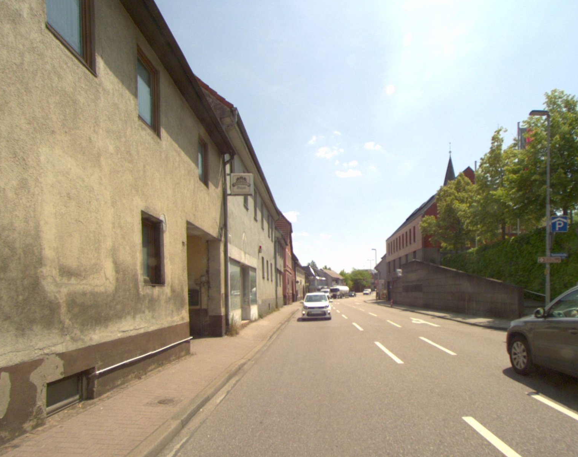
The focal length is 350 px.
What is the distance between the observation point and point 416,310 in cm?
2326

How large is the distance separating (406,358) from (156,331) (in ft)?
17.8

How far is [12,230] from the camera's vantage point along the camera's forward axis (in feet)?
11.8

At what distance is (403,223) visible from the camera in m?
52.2

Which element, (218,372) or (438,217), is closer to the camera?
(218,372)

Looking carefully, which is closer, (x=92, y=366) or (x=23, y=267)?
(x=23, y=267)

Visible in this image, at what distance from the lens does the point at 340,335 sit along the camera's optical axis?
1206 centimetres

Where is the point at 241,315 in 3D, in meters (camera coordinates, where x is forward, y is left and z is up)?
(13.43, 1.81, -3.46)

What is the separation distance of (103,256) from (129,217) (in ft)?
3.25

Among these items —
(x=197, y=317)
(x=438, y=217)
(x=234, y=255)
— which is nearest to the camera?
(x=197, y=317)

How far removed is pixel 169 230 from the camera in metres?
7.25

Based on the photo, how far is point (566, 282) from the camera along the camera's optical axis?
545 inches

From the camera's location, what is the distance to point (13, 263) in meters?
3.52

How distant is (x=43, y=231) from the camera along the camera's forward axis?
3.99 m

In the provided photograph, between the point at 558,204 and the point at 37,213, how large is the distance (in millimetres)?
18168

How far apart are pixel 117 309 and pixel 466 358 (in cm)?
723

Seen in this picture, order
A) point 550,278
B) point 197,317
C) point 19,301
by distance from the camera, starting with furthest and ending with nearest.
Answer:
point 550,278, point 197,317, point 19,301

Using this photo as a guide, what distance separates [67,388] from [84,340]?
23.5 inches

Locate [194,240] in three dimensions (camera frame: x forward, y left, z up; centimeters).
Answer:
(1124, 287, -45)

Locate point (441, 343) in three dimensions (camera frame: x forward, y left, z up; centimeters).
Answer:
(934, -452, -334)

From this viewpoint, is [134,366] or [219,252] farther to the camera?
[219,252]

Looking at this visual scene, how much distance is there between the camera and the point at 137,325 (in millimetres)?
5622

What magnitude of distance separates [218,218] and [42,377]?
25.4 feet
